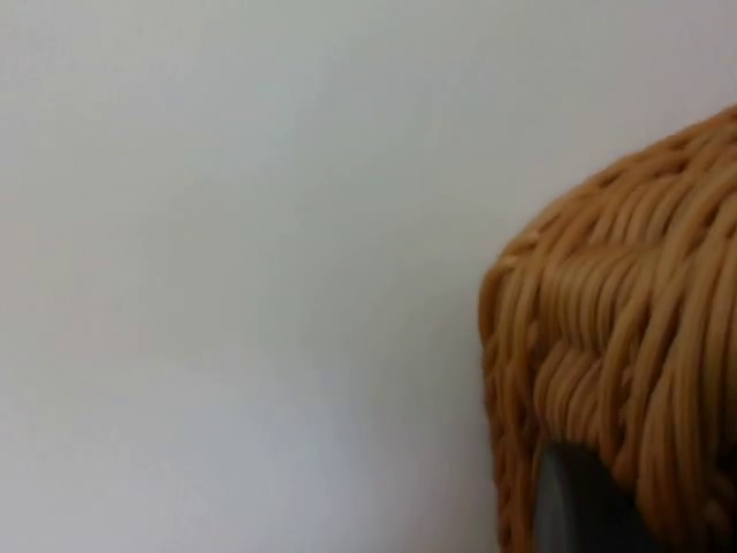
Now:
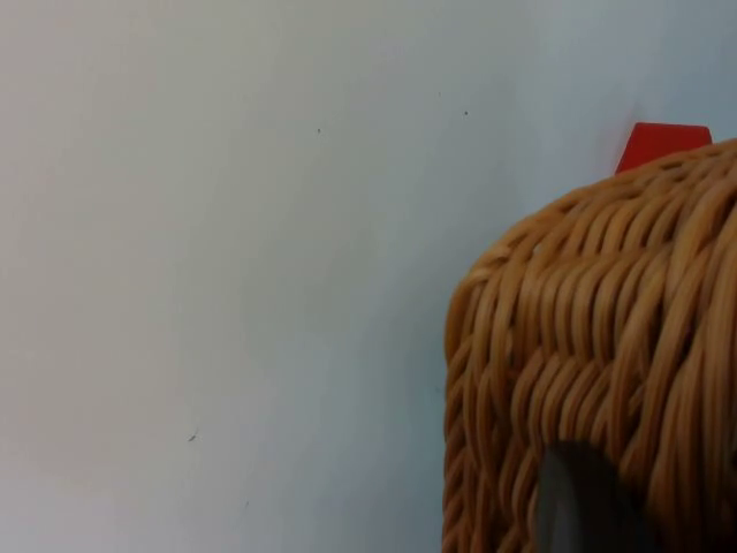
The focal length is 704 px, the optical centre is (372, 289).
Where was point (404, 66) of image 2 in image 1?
out of view
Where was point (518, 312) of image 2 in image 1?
moved
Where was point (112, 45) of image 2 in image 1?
out of view
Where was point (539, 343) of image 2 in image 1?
moved
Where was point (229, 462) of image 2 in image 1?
hidden
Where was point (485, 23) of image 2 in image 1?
out of view
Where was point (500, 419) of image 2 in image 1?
moved
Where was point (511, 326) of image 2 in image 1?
moved
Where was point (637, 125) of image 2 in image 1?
out of view
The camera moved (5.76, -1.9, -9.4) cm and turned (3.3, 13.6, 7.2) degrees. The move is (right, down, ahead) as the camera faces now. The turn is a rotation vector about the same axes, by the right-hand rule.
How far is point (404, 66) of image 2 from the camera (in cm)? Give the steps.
Match in image 1: out of view, so can't triangulate
Depth by eye: about 31.4 cm
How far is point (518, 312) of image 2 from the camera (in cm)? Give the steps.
Match in image 1: it moved, so can't triangulate
Depth by eye: about 12.7 cm
